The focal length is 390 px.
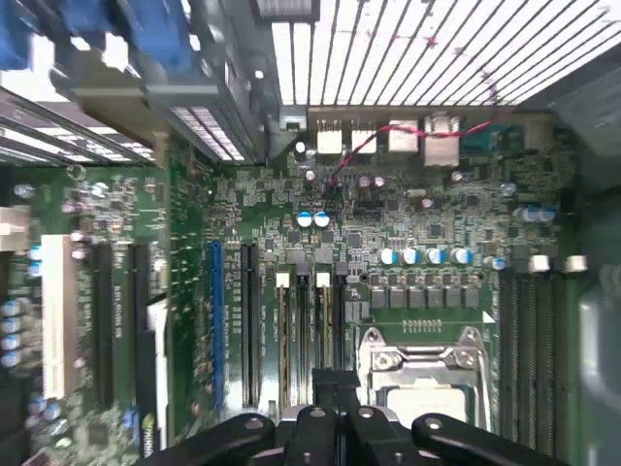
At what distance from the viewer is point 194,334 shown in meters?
0.171

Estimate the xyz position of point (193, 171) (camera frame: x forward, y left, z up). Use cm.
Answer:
(17.0, 5.1, 3.0)

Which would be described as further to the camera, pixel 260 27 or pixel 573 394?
pixel 573 394

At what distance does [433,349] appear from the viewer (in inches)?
8.35

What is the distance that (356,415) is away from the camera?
116mm

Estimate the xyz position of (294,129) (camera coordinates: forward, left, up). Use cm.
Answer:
(19.6, 0.7, 5.6)

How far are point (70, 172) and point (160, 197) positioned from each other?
52 millimetres

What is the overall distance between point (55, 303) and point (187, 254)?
9.2cm

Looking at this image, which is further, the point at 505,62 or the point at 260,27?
the point at 505,62

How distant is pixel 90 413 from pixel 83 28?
0.657 ft

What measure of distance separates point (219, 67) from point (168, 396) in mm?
117

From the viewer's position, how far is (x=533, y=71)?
5.56 inches

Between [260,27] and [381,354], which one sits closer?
[260,27]

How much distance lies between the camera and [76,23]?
9.7 cm

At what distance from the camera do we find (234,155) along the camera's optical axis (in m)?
0.190

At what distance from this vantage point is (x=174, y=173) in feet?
0.487

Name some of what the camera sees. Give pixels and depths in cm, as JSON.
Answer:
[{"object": "large green motherboard", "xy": [408, 209], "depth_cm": 21.5}]

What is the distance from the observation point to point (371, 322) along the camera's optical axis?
216 mm
